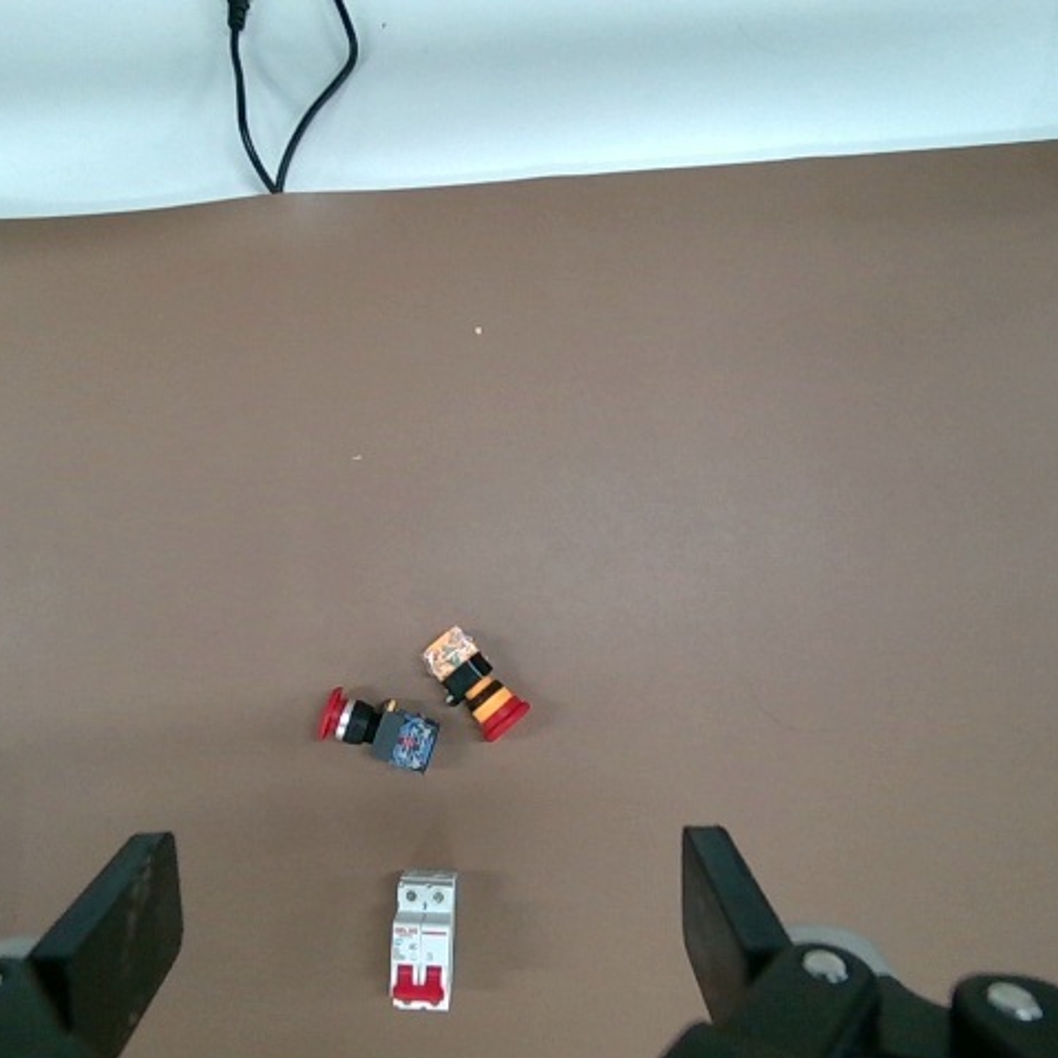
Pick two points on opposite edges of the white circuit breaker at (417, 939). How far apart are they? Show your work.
Real size ≈ 3.5 cm
Edge pixels: (394, 938), (451, 941)
Size in pixels = √((451 − 394)² + (941 − 938)²) = 57 px
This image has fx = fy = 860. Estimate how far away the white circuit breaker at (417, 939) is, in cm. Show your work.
Depth = focal length × real size / size in pixels = 860 × 3.5 / 57 = 52.8 cm
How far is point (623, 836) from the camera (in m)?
0.586
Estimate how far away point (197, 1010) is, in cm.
57.9
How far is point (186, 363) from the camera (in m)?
0.628
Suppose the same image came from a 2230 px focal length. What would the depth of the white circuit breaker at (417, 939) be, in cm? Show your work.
Depth = focal length × real size / size in pixels = 2230 × 3.5 / 57 = 136.9 cm
